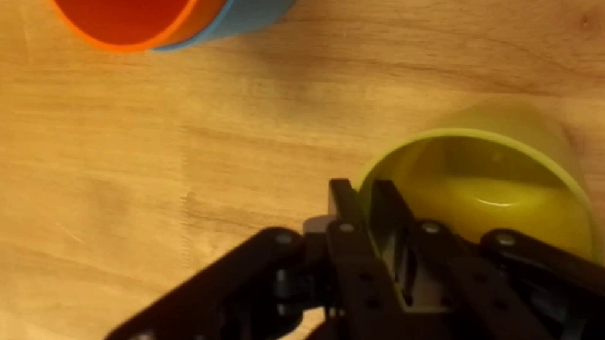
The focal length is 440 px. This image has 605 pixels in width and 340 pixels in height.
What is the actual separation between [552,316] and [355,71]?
0.496ft

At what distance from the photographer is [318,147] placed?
250 mm

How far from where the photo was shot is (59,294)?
367mm

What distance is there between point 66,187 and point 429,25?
0.28 m

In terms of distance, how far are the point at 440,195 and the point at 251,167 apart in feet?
0.36

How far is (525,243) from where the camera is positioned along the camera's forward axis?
122mm

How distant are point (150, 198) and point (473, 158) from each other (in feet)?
0.68

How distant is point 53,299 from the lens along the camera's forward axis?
371mm

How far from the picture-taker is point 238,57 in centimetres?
25.3

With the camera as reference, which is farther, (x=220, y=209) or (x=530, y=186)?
(x=220, y=209)

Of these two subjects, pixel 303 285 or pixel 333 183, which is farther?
pixel 333 183

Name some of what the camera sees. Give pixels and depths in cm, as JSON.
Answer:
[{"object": "yellow cup", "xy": [496, 180], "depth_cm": 21.2}]

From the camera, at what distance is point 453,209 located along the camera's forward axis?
0.693 ft

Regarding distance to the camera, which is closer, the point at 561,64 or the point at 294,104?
the point at 561,64

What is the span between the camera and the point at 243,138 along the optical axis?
26.6 centimetres

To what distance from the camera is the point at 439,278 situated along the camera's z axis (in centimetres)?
10.6

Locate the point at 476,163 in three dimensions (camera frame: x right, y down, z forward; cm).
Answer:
(8.3, -0.3, 21.7)

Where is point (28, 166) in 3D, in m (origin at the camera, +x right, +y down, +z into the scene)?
(-0.216, -0.003, 0.340)
